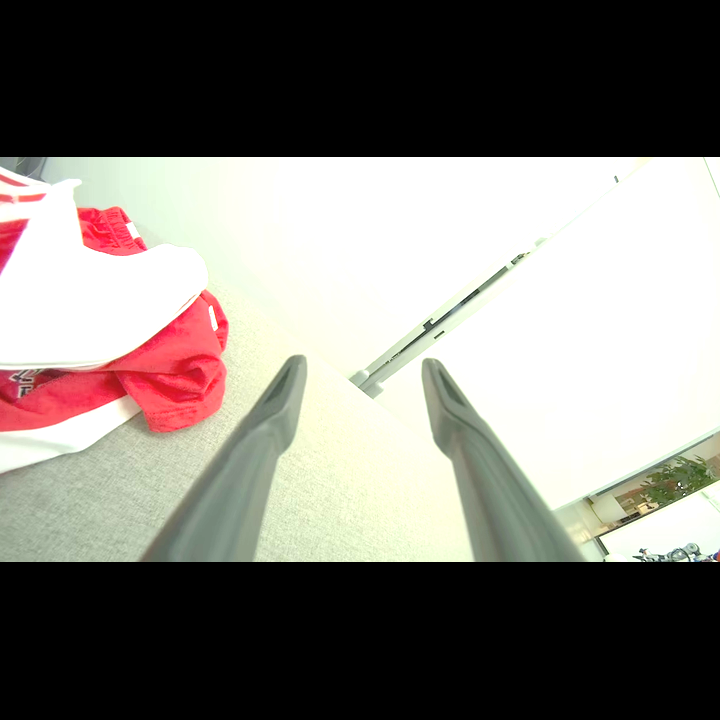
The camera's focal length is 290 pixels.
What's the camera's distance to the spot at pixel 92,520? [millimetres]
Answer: About 165 millimeters.
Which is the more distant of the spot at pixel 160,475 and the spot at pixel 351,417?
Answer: The spot at pixel 351,417.
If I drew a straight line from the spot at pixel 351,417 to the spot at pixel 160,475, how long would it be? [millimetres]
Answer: About 267 millimeters.
